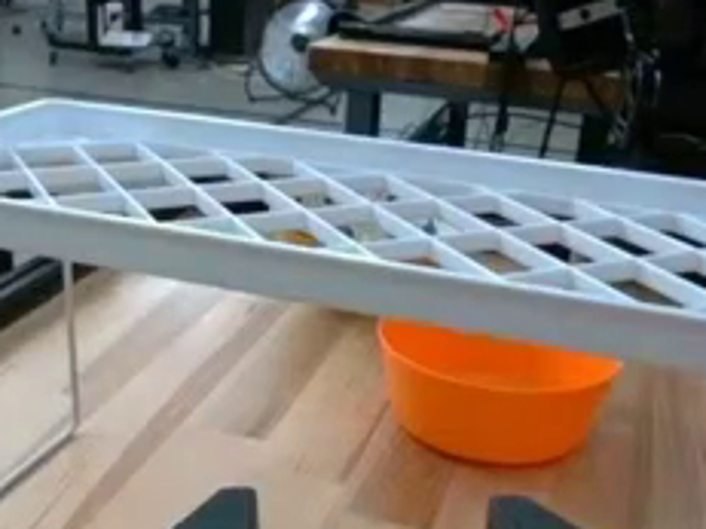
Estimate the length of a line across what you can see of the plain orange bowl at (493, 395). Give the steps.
Physical size ≈ 9.8 cm
Edge pixels: (388, 381), (595, 419)
Size in the image = sqrt((595 - 388)^2 + (419 - 381)^2) = 210 px
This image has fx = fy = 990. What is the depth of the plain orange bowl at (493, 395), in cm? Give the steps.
Distance = focal length * physical size / size in the image = 990 * 9.8 / 210 = 46.2 cm
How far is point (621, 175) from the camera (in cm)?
34.6
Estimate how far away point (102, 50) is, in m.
4.094
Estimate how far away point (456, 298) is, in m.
0.250
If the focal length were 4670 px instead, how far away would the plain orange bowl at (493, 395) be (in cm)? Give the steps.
Distance = focal length * physical size / size in the image = 4670 * 9.8 / 210 = 217.9 cm
